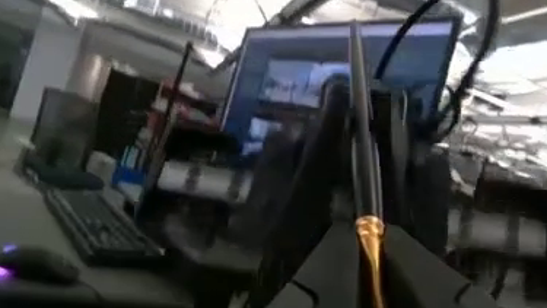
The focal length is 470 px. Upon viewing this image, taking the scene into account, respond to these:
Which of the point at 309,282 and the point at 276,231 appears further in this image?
the point at 276,231

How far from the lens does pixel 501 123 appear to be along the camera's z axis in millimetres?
5039

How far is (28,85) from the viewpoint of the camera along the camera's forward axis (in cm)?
466.1

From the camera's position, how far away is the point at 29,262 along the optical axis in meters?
0.738

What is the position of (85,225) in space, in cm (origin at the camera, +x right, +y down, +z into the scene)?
(-38.5, 14.8, 101.6)

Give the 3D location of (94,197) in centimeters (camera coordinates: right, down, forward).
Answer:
(-45.1, 11.2, 124.7)

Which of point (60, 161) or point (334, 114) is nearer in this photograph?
point (334, 114)

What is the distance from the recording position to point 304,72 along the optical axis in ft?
3.630

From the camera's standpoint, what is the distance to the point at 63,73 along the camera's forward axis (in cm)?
466.5

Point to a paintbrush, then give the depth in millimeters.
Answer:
(365, 210), 106 millimeters

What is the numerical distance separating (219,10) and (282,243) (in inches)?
183.90

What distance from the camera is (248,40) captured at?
52.09 inches

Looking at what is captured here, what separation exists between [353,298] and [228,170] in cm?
15.4

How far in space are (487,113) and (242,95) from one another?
4.533 metres

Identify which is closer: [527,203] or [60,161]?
[527,203]

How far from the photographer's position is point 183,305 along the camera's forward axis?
0.807 meters

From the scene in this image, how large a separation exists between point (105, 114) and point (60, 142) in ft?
1.801

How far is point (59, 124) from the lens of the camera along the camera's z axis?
11.775 ft
